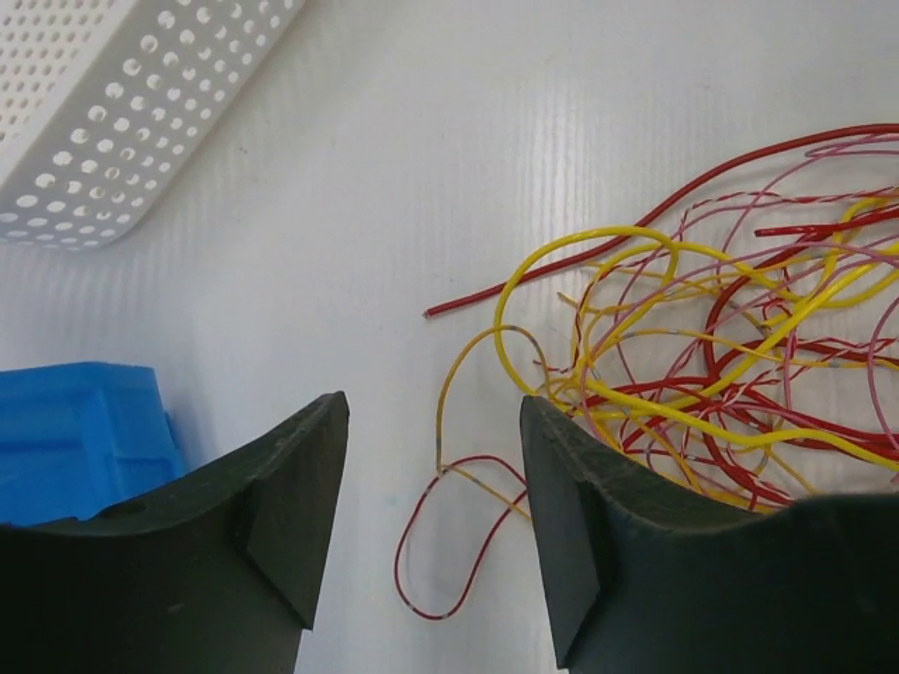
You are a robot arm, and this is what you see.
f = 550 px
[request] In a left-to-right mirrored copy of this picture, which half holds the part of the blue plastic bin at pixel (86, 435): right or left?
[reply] Right
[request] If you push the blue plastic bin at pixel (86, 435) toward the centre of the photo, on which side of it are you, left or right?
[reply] Left
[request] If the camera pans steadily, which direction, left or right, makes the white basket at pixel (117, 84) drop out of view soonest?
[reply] Right
